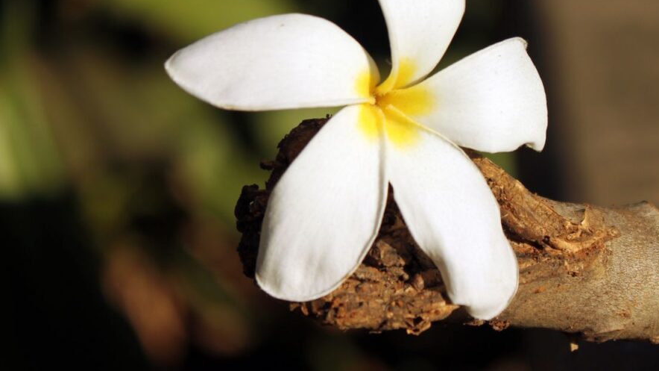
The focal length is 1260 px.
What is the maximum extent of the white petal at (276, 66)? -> 34 mm
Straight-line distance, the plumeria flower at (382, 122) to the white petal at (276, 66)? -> 22 mm
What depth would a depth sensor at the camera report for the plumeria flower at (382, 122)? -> 216 mm
